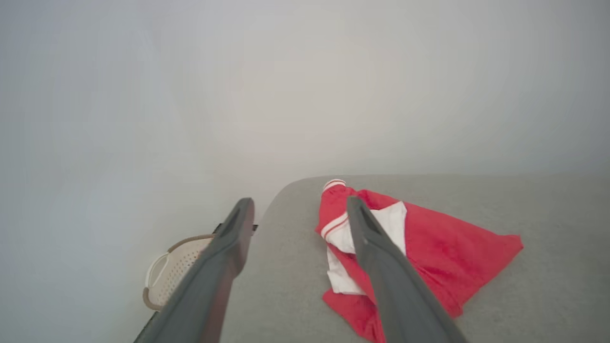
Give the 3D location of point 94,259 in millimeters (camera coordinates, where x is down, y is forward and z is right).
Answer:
(214, 511, -470)

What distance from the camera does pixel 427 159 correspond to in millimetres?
653

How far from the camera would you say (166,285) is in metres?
0.649

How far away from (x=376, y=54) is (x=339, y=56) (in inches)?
3.44

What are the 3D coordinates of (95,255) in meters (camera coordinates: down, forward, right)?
(0.204, 0.514, -0.469)

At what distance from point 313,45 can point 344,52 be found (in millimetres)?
77

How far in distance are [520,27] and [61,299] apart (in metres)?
1.107

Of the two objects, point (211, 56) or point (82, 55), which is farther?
point (211, 56)

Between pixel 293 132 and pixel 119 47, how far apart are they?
47.9cm

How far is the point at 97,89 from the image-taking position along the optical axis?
1.676 feet

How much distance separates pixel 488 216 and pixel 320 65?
18.50 inches

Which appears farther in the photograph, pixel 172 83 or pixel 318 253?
pixel 172 83

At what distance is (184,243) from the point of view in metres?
0.716

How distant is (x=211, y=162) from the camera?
810 mm

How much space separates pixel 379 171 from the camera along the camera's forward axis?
0.701 m

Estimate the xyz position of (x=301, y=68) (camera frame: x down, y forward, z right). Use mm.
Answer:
(-246, 601, -4)

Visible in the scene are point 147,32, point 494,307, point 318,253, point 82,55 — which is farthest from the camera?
point 147,32

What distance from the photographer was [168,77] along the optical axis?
26.95 inches

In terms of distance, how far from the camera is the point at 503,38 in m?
0.488

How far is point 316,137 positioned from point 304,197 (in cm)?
26.6

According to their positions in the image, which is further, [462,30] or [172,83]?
[172,83]

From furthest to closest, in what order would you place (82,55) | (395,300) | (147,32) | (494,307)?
(147,32) > (82,55) > (494,307) > (395,300)

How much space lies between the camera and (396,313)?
6.3cm
